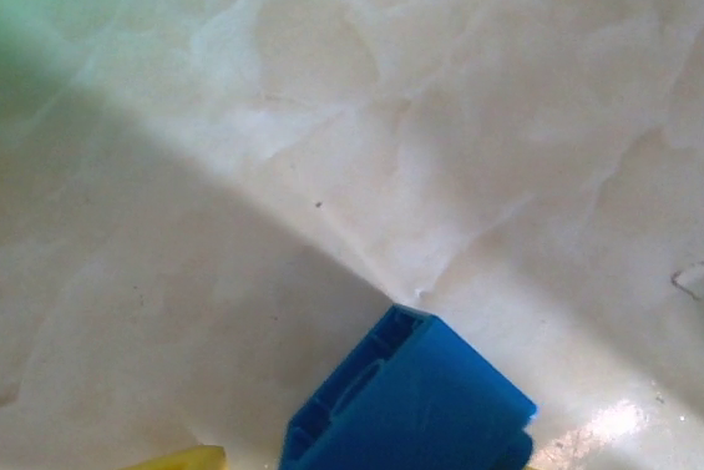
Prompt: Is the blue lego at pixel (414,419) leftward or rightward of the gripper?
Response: Right

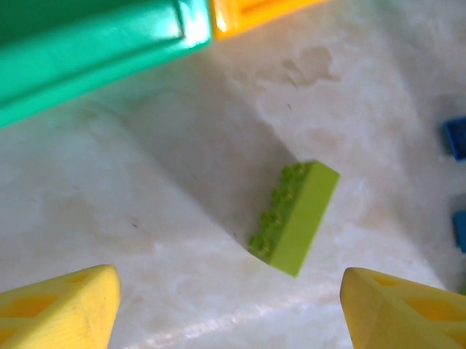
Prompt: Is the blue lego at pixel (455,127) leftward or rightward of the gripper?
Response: Right

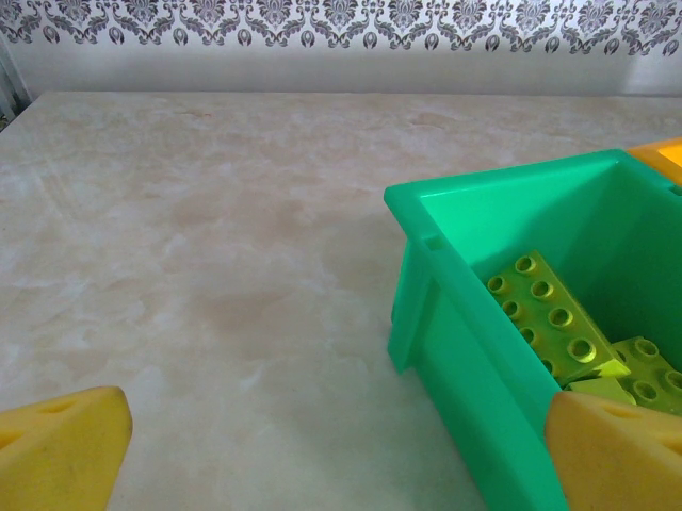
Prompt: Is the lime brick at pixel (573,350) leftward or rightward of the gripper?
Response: Right

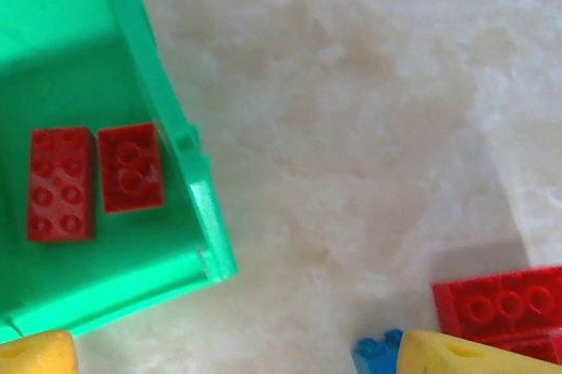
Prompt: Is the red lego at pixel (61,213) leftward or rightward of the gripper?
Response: Left

